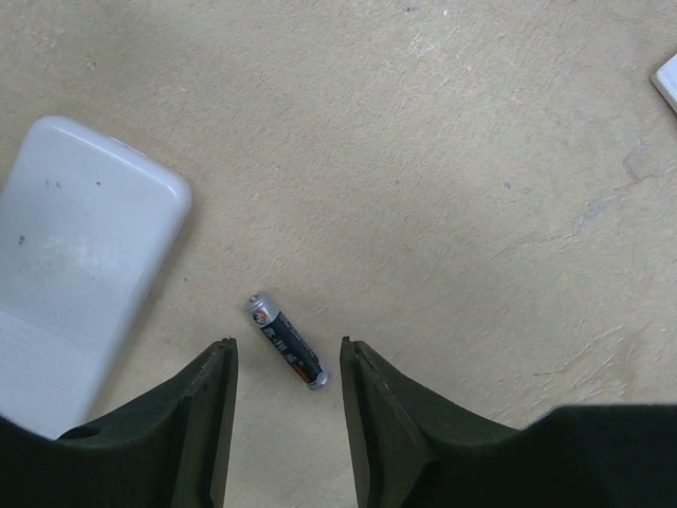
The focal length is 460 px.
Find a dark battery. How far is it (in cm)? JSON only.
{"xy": [279, 332], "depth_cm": 16.6}
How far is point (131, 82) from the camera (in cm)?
15.4
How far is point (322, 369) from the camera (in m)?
0.173
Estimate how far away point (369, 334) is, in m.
0.179
